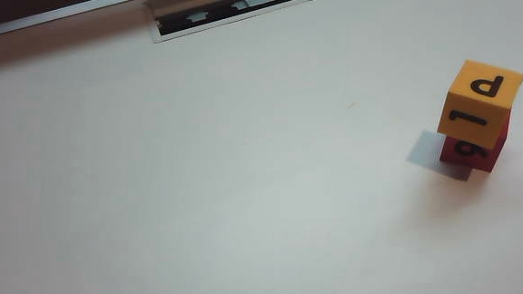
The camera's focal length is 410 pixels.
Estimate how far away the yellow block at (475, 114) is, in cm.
35.8
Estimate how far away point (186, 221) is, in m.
0.41
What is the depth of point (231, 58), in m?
0.59
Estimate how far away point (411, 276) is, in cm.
35.5
